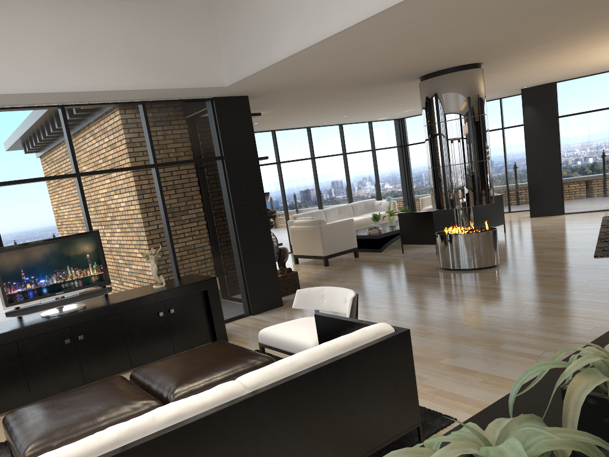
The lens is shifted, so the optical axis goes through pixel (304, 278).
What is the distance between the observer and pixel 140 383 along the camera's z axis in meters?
3.72

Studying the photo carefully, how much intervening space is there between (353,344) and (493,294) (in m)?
3.82

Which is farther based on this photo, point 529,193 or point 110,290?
point 529,193

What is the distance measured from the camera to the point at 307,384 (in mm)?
2484

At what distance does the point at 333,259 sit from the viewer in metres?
10.2

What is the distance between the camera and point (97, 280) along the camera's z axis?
5.25 m

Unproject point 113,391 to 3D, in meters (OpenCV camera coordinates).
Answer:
(-1.24, 0.74, 3.42)

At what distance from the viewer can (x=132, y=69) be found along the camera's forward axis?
16.9ft

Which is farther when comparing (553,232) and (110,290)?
(553,232)

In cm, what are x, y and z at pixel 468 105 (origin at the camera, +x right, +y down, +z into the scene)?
(216, -229, 691)

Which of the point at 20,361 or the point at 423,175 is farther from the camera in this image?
the point at 423,175

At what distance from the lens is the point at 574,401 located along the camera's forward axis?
0.87m

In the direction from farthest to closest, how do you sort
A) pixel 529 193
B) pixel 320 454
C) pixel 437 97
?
pixel 529 193 → pixel 437 97 → pixel 320 454

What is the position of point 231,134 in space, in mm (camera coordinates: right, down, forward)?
(-896, -1777, 6454)

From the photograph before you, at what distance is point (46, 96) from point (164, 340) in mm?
2584

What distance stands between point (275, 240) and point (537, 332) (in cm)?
402

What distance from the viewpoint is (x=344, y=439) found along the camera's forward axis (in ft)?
8.68

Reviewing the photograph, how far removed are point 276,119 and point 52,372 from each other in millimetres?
6312

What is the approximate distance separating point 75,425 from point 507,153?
12131 millimetres

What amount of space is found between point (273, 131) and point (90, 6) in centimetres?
679

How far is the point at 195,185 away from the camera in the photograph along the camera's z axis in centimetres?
633

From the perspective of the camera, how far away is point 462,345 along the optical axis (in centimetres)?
460

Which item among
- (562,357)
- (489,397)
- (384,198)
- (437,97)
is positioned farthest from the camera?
(384,198)
